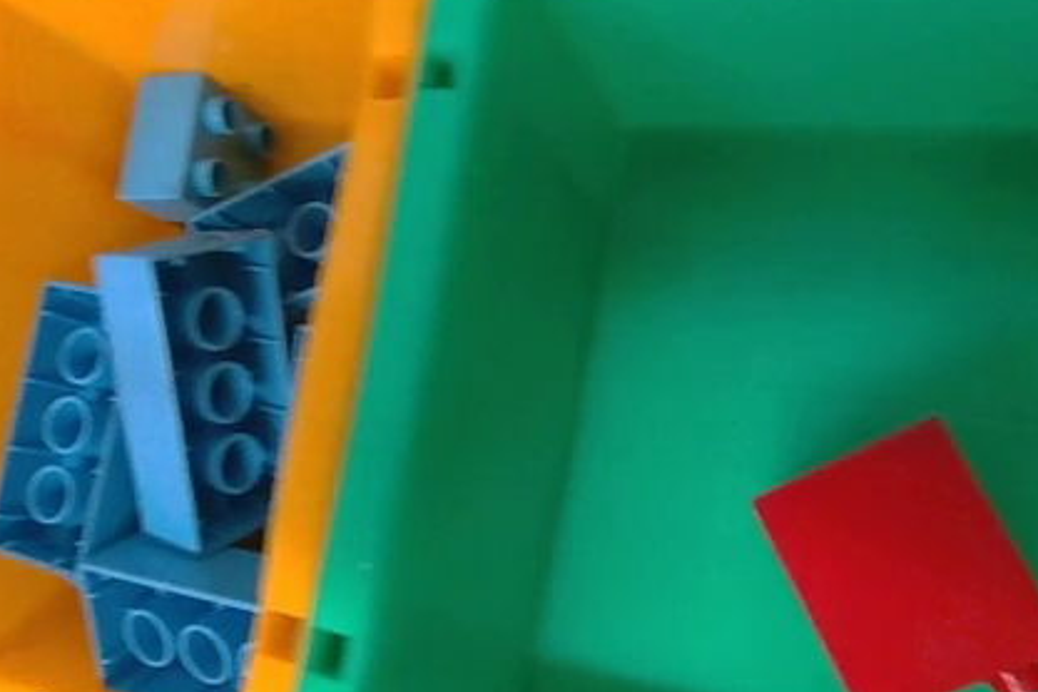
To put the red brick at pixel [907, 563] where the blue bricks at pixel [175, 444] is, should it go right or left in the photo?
left
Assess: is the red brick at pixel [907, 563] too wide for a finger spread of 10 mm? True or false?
true
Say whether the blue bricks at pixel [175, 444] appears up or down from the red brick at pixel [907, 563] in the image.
up
